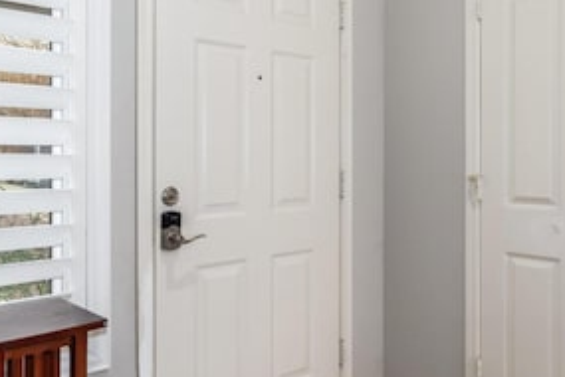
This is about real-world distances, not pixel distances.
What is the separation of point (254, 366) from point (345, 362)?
0.52 metres

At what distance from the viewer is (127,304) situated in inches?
79.2

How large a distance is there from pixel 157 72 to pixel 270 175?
63 cm

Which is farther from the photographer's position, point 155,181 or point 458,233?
point 458,233

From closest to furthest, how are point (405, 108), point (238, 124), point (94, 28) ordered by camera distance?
point (94, 28) < point (238, 124) < point (405, 108)

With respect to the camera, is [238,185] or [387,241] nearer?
[238,185]

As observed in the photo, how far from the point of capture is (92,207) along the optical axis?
1889mm

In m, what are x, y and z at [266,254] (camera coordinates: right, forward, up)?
(-0.06, 2.41, -0.26)

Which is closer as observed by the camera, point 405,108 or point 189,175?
point 189,175

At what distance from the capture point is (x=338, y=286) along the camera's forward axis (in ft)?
8.87

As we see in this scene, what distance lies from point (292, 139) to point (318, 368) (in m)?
1.00

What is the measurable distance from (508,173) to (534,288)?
0.46m

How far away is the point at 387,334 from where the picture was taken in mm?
2878

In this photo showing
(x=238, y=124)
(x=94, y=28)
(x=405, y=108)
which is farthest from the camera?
(x=405, y=108)

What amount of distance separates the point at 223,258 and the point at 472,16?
4.68 ft

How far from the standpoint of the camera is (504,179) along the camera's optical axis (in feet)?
7.84

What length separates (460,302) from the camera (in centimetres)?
257

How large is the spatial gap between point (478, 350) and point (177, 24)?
1782 millimetres

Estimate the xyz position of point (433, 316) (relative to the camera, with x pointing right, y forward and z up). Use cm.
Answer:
(67, 267, -56)

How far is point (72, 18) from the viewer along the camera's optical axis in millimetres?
1811

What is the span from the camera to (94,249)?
1.90 metres

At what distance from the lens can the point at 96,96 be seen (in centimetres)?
187

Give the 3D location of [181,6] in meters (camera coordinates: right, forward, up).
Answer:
(-0.36, 2.08, 0.65)
